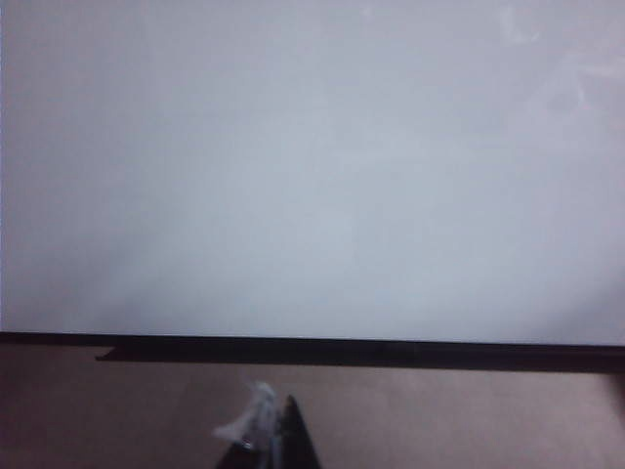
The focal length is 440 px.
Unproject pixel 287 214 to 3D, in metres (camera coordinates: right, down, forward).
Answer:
(-0.032, -0.021, 0.427)

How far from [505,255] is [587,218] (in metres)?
0.08

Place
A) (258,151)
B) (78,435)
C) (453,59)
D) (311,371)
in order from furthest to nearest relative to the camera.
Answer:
1. (311,371)
2. (78,435)
3. (258,151)
4. (453,59)

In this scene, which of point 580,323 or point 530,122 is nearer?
point 530,122

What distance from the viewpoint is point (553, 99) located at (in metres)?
0.36

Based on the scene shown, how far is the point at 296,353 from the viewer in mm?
485

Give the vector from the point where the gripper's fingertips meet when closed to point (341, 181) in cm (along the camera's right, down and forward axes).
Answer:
(2.8, -8.8, 31.2)

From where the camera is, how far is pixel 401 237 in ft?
1.39

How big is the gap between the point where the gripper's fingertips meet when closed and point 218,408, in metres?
1.31

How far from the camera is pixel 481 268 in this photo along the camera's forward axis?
0.43m

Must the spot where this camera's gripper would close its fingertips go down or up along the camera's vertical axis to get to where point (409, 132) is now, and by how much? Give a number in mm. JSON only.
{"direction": "up", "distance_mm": 126}

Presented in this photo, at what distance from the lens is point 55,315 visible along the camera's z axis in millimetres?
508

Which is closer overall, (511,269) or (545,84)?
(545,84)

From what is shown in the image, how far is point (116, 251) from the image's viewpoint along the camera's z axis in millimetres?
464

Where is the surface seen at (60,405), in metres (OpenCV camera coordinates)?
(-0.758, 0.495, 1.294)

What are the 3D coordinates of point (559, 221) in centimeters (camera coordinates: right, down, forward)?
(21.5, -1.3, 40.2)

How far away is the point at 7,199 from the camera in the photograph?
44.7cm

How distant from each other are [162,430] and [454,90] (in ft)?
3.98

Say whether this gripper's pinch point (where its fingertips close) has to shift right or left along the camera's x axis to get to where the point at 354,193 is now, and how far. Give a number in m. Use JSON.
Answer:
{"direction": "right", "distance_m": 0.041}

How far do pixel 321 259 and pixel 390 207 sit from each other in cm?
8.7

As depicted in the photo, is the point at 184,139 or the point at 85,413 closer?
the point at 184,139

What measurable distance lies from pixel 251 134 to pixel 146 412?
45.37 inches

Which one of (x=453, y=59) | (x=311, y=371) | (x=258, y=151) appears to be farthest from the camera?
(x=311, y=371)

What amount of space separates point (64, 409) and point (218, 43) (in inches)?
51.41

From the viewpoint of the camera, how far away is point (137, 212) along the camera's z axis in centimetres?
44.2

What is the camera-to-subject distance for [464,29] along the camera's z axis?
34.2 centimetres

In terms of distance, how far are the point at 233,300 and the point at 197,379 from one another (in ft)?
3.39
